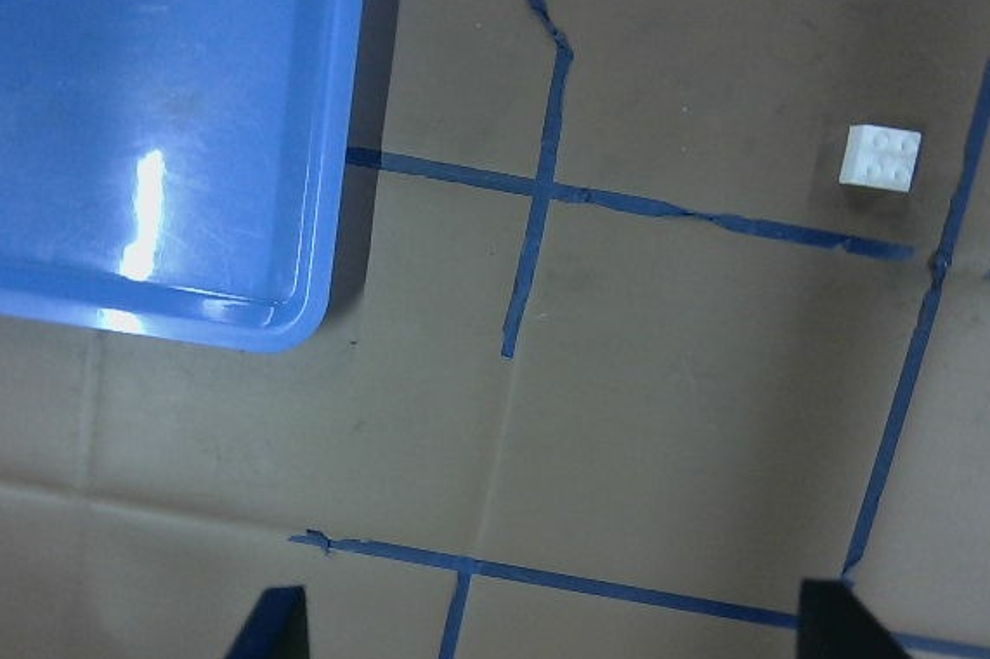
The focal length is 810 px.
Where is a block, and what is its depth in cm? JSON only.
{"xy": [879, 158], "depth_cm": 44.0}
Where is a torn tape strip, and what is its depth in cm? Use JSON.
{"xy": [456, 609], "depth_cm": 51.7}
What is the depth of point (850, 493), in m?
0.50
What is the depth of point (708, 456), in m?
0.49
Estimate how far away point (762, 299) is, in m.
0.47
